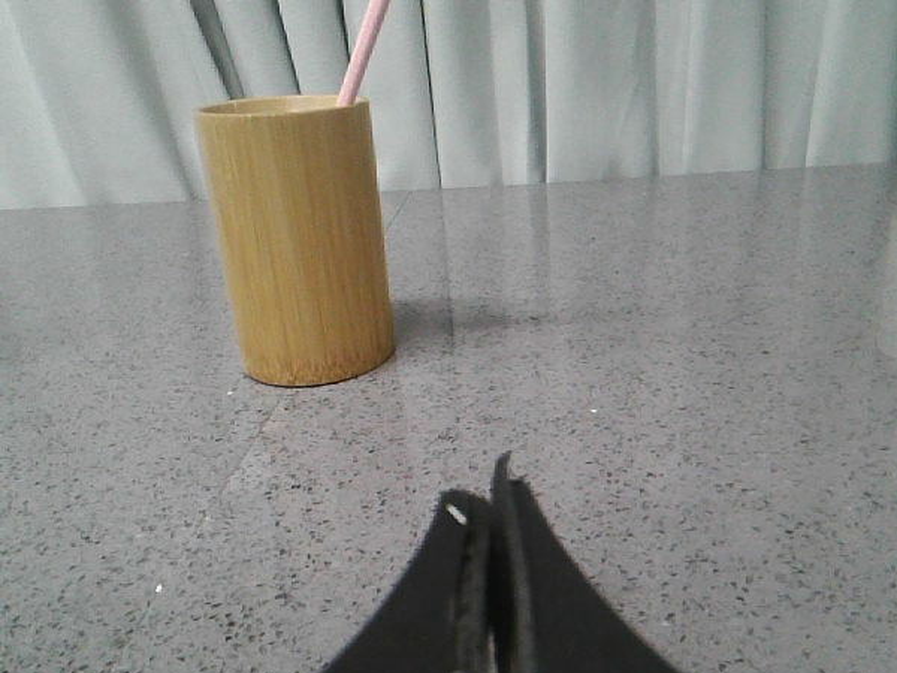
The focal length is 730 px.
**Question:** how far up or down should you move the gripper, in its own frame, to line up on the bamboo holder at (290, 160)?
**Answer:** Up 32 mm

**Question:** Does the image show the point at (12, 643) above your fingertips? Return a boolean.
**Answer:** False

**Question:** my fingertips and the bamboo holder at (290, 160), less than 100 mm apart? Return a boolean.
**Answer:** False

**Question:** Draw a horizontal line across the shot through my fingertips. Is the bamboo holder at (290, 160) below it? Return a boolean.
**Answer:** False

